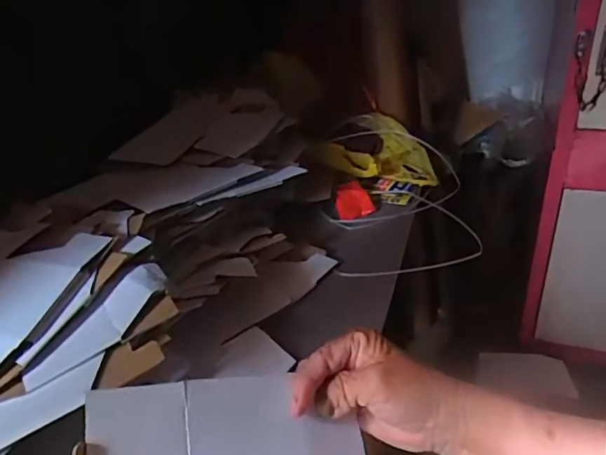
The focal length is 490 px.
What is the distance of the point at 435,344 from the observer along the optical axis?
140.5cm

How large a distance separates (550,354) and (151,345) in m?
1.09

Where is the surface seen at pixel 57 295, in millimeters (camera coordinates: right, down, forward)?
(-223, 62, 441)

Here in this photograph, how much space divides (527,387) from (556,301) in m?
0.23

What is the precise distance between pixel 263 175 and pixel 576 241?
723 mm

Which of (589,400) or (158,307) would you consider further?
(589,400)

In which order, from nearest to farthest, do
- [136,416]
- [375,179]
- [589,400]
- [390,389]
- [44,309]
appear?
[136,416] < [390,389] < [44,309] < [375,179] < [589,400]

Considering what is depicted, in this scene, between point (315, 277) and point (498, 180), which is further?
point (498, 180)

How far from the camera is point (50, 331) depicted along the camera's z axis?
42.0 cm

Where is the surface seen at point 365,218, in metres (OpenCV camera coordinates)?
(0.106, -0.015, 0.816)

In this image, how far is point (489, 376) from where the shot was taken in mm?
1168

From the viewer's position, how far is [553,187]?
40.01 inches

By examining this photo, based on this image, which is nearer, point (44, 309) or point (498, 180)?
point (44, 309)

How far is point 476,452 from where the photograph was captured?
0.32 m

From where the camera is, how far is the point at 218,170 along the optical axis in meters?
0.68

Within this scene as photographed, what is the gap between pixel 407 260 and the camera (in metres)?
1.25

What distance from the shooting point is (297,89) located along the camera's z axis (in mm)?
1249

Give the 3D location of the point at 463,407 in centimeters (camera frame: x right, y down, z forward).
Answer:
(10.6, 11.8, 31.9)

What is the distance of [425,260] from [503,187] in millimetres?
292

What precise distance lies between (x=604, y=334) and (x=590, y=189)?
35.7cm

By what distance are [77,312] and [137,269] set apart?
70 mm

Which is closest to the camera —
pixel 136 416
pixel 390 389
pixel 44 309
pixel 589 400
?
pixel 136 416

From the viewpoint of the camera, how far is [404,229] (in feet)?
2.88
